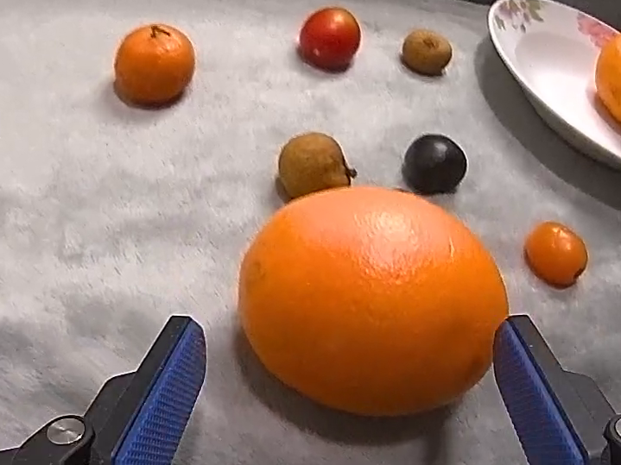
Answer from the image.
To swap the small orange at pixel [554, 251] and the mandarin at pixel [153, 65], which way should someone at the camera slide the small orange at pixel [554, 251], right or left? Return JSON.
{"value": "left"}

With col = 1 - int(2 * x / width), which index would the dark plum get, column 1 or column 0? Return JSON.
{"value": "column 0"}

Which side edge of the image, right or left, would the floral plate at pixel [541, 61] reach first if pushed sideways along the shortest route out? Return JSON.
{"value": "right"}

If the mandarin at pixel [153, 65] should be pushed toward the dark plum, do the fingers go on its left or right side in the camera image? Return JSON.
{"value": "left"}

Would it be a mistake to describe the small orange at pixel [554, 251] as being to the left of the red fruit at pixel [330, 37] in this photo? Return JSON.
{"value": "yes"}

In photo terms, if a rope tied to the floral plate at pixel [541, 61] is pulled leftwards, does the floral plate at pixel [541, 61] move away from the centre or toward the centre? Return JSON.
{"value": "toward the centre"}

